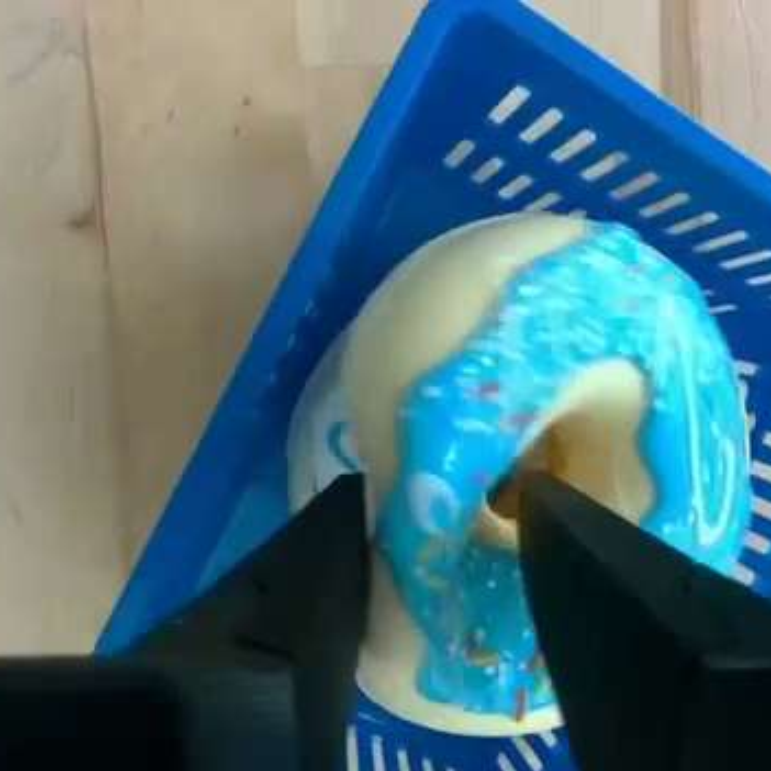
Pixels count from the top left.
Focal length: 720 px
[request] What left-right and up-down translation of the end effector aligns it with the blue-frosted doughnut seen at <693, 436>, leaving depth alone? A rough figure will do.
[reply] right: 34 mm; up: 13 mm
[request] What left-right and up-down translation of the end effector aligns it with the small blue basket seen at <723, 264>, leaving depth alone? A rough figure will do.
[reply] right: 57 mm; up: 29 mm
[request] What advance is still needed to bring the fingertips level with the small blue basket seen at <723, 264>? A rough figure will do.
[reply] 47 mm
